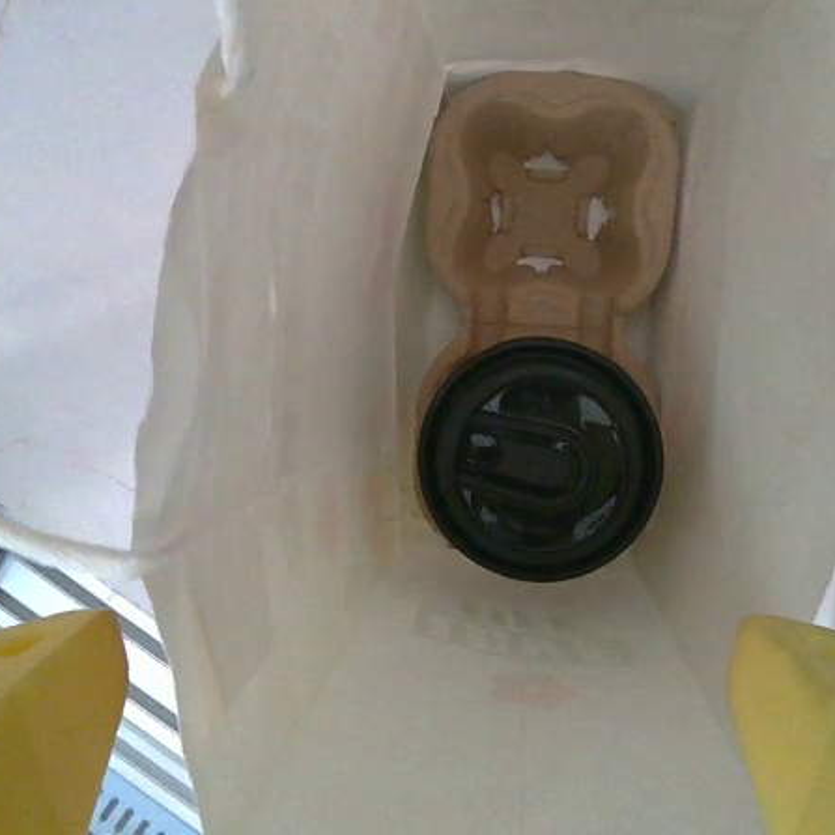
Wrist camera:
Operator: To hide the pulp carrier, which half of the photo should you cover, the right or left?
A. left B. right
Robot: B.
Operator: If the gripper moves left in the camera's view, relative to the pulp carrier is it heading away from it or toward it?
A. toward it B. away from it
Robot: B.
